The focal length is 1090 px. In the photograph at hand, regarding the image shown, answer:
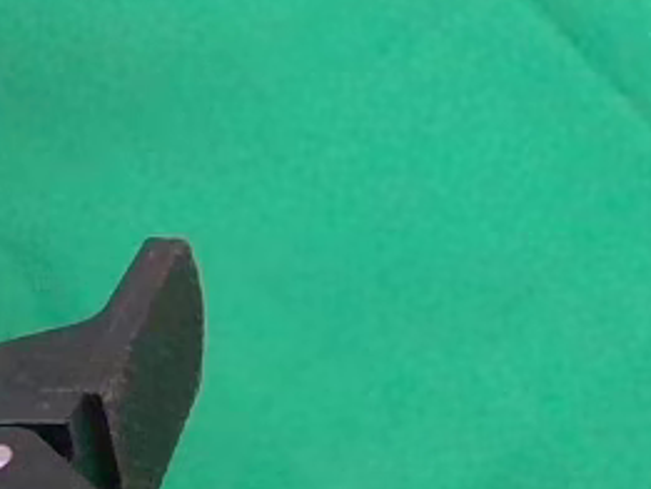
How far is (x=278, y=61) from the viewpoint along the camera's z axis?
0.636 m

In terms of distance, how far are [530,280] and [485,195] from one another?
54 millimetres

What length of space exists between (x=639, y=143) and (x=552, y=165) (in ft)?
0.157

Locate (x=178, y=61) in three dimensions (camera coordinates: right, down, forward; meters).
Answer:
(-0.084, -0.108, 0.651)

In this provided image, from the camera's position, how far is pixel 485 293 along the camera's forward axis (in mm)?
544

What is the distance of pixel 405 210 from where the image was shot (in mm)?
574

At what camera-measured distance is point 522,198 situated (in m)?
0.562

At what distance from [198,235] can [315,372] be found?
0.104 meters

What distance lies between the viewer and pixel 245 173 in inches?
23.89

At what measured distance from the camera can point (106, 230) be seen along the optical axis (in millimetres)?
610

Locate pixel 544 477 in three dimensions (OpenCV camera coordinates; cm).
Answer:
(10.2, 10.8, 50.0)

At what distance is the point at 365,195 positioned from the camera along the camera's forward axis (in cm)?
58.4

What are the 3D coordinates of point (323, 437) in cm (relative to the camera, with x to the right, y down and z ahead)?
(0.1, 9.3, 53.4)

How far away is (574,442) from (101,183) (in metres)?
0.296

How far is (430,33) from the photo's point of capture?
0.621m

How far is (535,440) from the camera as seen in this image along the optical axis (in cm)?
50.8

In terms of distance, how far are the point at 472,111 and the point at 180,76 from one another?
174mm
